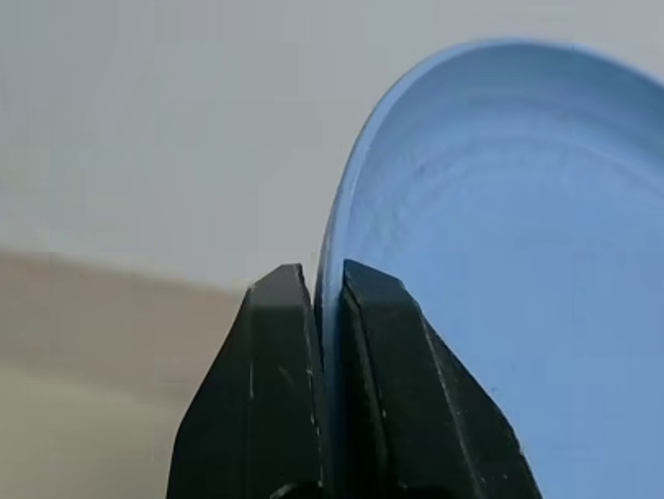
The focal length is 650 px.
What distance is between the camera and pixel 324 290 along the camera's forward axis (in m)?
0.086

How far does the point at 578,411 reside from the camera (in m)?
0.140

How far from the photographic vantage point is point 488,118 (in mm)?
162

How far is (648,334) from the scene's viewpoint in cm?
16.5

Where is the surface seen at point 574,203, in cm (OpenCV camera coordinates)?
(6.2, -1.2, 17.3)

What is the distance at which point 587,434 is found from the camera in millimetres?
137

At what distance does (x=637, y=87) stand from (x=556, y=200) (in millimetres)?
44

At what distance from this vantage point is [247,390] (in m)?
0.067

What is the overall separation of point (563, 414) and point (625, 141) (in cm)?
9.0

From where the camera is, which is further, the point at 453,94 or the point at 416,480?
the point at 453,94

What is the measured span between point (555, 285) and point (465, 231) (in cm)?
2.7

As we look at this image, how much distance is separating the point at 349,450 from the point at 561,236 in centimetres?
11.0

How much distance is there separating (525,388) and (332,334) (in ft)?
0.226

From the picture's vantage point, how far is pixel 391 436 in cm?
6.5

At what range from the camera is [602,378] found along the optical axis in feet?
0.488

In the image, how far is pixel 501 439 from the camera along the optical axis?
0.068 metres

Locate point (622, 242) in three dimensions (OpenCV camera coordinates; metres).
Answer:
(0.075, -0.002, 0.177)

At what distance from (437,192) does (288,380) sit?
88 mm

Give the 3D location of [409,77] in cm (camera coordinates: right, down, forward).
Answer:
(1.6, -3.6, 13.7)
